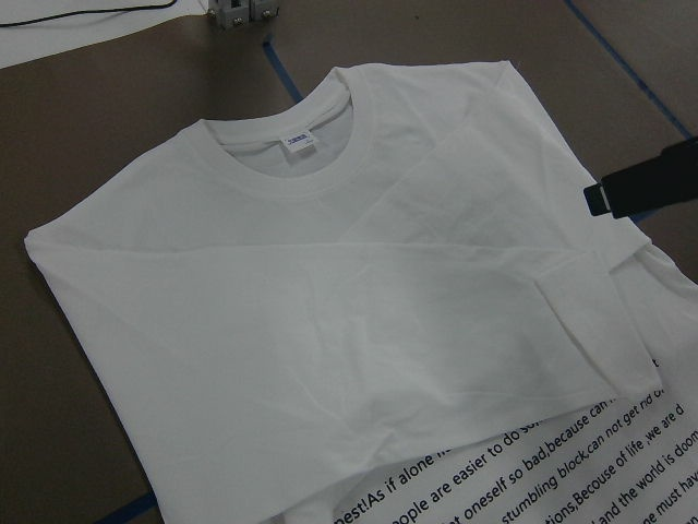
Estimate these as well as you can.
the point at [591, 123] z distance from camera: 56.6 cm
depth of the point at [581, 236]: 49.2 cm
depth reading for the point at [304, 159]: 47.8 cm
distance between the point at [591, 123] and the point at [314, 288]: 37.5 cm
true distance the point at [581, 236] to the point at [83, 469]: 46.3 cm
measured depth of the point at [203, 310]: 40.2 cm
